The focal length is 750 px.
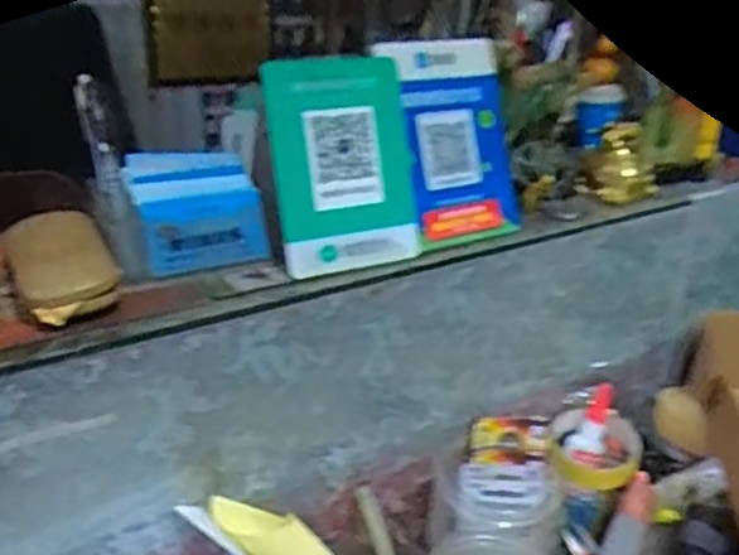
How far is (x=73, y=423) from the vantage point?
0.494 m

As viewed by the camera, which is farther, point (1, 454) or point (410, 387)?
point (410, 387)

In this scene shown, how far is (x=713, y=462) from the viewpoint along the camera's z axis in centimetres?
67.6

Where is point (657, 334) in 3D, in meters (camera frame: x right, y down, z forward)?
(0.318, 0.063, 0.829)

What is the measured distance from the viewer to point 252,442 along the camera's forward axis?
575mm

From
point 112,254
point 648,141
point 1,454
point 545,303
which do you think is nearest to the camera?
point 1,454

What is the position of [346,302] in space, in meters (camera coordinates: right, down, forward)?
(-0.018, 0.019, 0.591)

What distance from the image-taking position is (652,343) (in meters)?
0.828

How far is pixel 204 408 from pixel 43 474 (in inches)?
4.43

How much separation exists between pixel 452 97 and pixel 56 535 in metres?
0.455

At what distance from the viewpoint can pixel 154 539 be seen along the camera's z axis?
553 millimetres

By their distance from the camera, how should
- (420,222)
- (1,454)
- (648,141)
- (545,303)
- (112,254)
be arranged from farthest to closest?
(648,141) > (545,303) > (420,222) > (112,254) > (1,454)

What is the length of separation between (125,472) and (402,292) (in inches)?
9.91

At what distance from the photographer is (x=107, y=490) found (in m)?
0.521

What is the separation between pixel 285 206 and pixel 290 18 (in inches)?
90.65

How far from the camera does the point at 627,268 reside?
76.0 centimetres

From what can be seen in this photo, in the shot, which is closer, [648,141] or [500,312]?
[500,312]

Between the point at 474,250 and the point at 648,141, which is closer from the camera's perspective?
the point at 474,250

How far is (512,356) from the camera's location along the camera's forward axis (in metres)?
0.704

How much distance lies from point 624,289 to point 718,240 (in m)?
0.151

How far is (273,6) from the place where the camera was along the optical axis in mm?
2639

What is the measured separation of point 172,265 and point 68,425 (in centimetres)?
14.4

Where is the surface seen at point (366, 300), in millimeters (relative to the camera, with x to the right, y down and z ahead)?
(-3, 19, 602)
